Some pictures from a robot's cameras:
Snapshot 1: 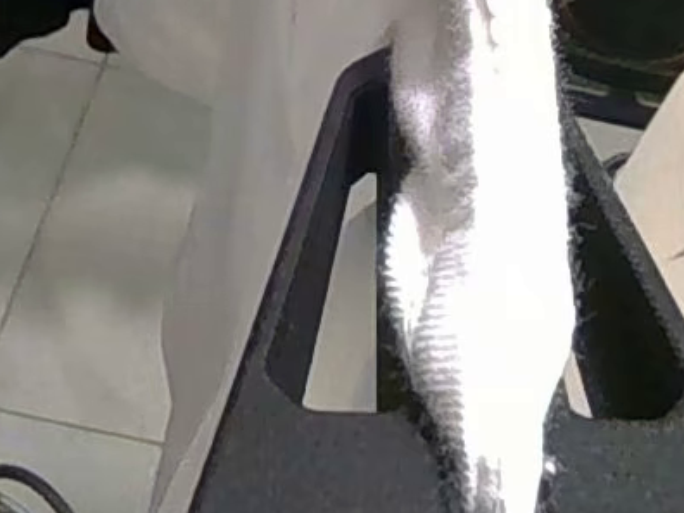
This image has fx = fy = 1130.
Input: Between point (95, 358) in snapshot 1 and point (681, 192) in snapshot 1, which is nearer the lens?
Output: point (681, 192) in snapshot 1
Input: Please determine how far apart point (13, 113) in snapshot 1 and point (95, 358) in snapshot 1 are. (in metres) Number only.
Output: 0.42
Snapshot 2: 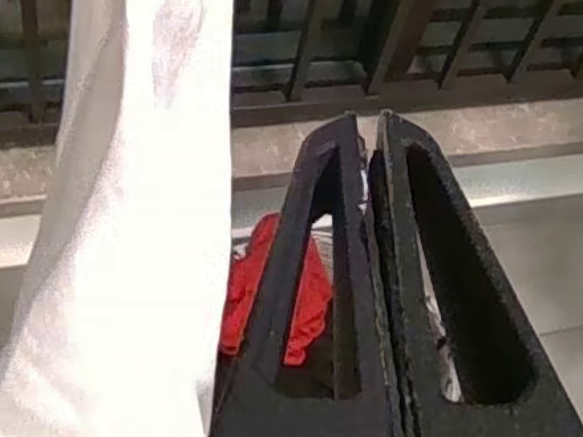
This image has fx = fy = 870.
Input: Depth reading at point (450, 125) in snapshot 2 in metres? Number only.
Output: 1.38
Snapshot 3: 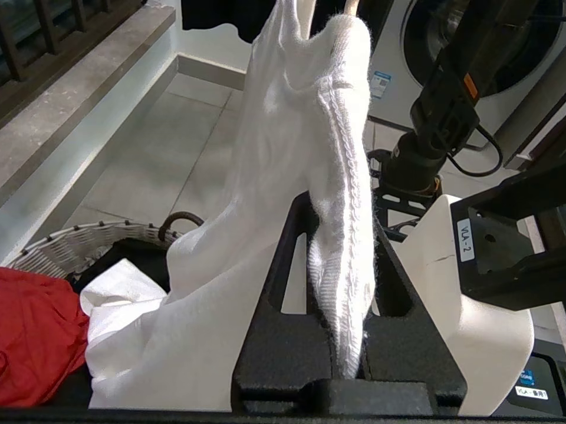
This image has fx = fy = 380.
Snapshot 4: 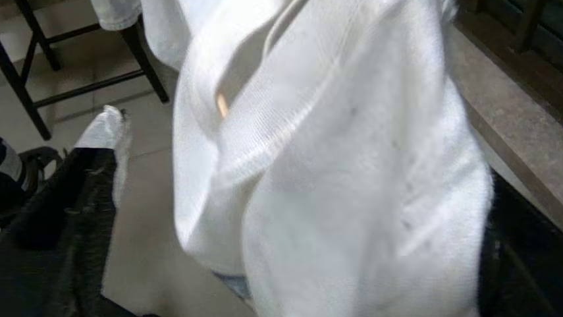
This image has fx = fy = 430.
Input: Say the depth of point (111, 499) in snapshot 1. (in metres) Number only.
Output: 1.32
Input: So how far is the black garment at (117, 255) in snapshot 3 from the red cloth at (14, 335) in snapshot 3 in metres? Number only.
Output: 0.19
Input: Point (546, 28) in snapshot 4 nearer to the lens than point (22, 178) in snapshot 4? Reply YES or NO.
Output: NO
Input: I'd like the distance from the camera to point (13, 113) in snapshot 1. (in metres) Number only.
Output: 1.61
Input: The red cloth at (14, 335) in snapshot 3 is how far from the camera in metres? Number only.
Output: 0.50
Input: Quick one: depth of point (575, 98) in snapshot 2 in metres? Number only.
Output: 1.46
